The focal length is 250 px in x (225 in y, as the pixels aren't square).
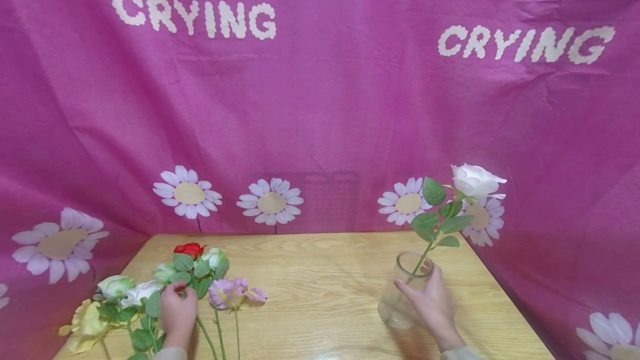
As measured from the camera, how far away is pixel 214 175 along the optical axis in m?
0.625

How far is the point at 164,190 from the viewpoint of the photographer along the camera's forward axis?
65.4cm

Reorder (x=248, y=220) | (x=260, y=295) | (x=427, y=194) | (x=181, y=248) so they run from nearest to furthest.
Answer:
(x=427, y=194), (x=260, y=295), (x=181, y=248), (x=248, y=220)

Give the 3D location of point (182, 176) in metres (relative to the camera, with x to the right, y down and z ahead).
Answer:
(-0.350, -0.010, 0.658)

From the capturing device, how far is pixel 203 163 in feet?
1.969

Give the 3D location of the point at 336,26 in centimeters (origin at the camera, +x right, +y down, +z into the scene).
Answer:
(4.0, -32.9, 48.2)

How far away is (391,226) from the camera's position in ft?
2.624

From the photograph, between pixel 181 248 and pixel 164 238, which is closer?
pixel 181 248

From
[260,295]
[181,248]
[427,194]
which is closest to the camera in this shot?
[427,194]

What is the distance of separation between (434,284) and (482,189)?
19.9 centimetres

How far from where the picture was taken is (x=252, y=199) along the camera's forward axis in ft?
2.259

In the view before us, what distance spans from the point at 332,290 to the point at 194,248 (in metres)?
0.390

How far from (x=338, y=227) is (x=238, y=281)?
0.341 meters

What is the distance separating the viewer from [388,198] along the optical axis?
2.360 feet

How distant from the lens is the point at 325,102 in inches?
22.42

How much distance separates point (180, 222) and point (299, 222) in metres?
0.354

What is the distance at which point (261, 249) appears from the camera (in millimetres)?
747

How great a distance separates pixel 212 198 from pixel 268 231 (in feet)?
0.673

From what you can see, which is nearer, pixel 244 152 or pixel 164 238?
pixel 244 152

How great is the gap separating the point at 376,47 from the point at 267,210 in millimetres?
523

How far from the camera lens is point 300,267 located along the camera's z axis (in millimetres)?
695

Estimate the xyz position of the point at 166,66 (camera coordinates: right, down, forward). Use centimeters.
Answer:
(-27.9, -23.5, 46.8)

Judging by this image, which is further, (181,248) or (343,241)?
(343,241)
